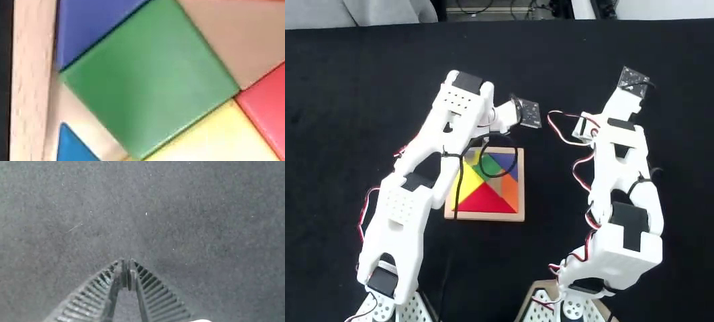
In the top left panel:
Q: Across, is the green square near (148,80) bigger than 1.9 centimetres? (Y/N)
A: Y
